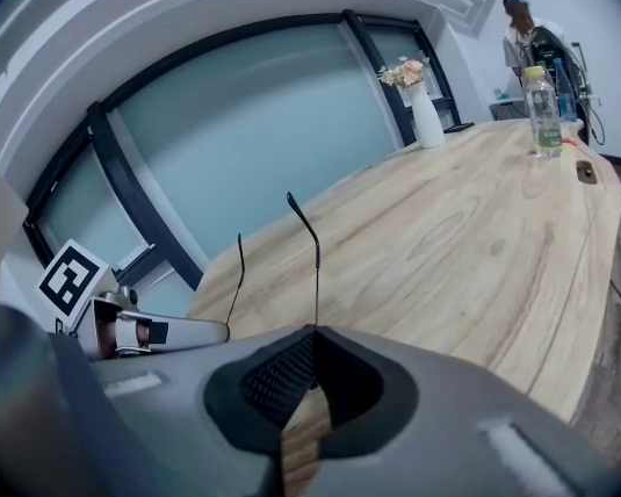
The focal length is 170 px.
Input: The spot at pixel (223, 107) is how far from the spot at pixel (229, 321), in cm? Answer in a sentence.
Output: The straight-line distance between the spot at pixel (229, 321) and the spot at pixel (223, 107) is 105.5 cm.
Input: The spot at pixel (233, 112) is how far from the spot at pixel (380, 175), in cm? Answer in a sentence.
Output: The straight-line distance between the spot at pixel (380, 175) and the spot at pixel (233, 112) is 85.7 cm.
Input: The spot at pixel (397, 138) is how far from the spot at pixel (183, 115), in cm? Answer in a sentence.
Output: The straight-line distance between the spot at pixel (183, 115) and the spot at pixel (397, 138) is 143.5 cm.
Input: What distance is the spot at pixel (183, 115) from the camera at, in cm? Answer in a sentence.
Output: The spot at pixel (183, 115) is at a depth of 67.3 cm.
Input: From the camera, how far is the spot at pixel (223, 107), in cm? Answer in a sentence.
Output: The depth of the spot at pixel (223, 107) is 73.2 cm.
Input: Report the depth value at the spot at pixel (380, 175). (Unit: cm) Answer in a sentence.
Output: The depth of the spot at pixel (380, 175) is 50.1 cm.
